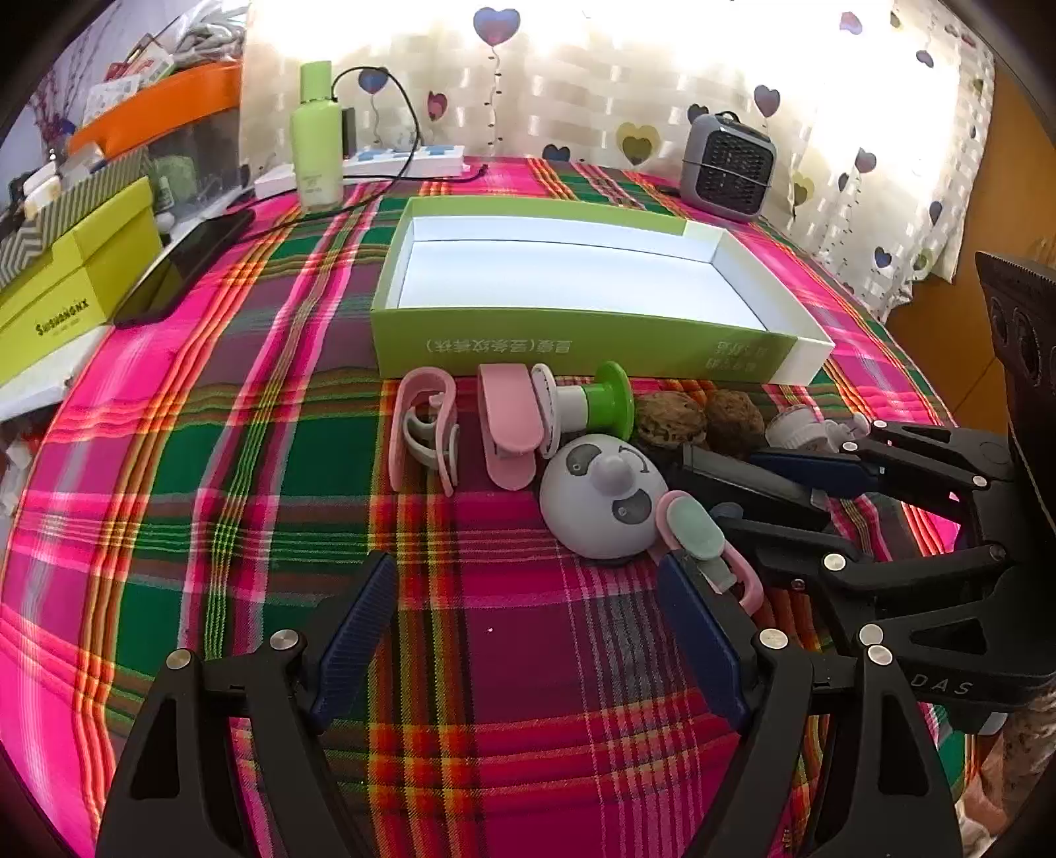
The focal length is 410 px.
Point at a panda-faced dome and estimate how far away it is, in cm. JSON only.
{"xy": [603, 495], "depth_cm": 12.3}
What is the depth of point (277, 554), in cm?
11.5
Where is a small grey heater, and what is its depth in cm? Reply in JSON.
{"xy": [725, 165], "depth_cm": 35.0}
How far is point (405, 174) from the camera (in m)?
0.357
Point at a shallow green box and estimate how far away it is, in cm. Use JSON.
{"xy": [580, 344], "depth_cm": 16.3}
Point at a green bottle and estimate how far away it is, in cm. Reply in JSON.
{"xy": [317, 139], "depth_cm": 23.8}
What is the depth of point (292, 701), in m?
0.053
